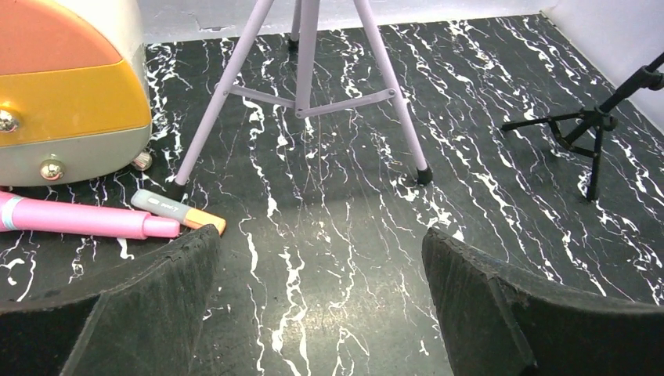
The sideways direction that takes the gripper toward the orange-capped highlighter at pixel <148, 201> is left.
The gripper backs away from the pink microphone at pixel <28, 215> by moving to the right.
